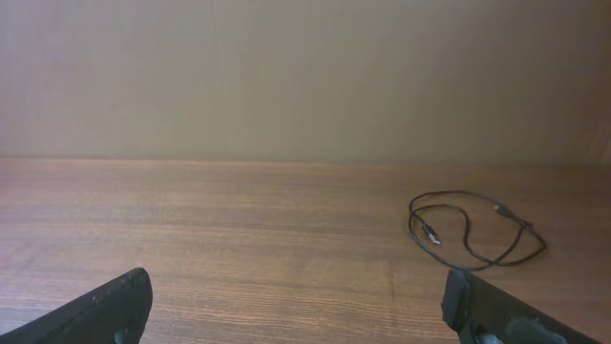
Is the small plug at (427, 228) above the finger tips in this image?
yes

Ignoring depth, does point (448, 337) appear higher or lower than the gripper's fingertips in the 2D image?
lower

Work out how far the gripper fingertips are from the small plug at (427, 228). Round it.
37 centimeters

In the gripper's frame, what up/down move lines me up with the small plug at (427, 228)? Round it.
17 centimeters down

